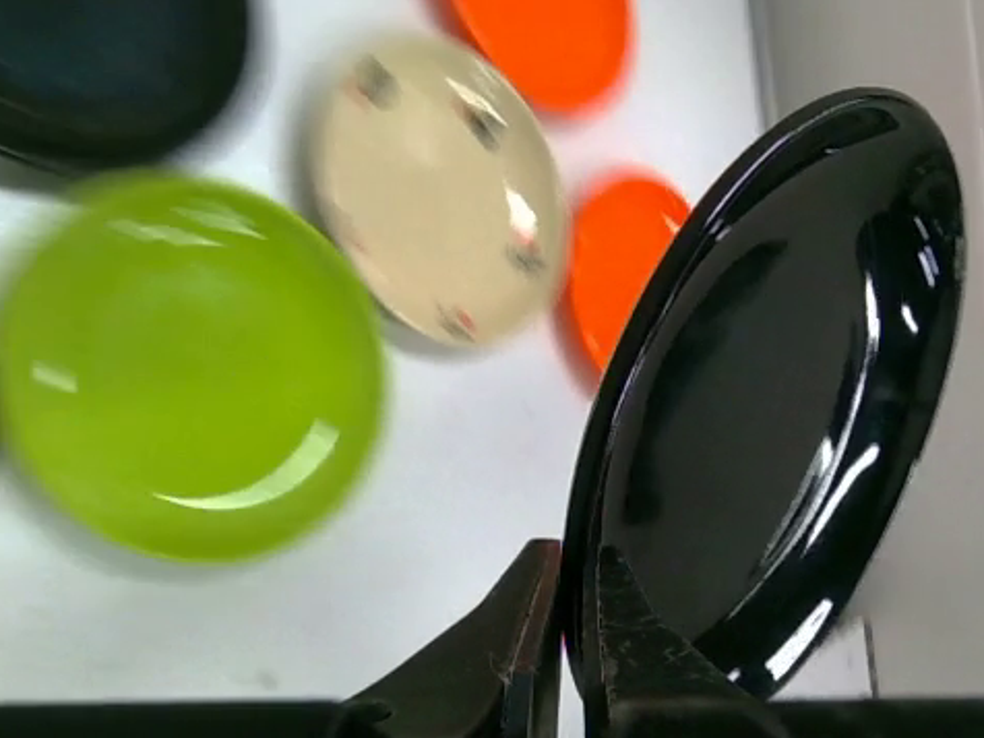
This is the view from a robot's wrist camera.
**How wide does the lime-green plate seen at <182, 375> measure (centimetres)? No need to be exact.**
14 centimetres.

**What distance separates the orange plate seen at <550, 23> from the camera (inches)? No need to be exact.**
18 inches.

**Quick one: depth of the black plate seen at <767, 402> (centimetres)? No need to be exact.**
18 centimetres.

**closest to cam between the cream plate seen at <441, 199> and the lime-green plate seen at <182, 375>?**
The lime-green plate.

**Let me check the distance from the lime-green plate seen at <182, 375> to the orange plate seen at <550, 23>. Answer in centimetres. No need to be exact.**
30 centimetres.

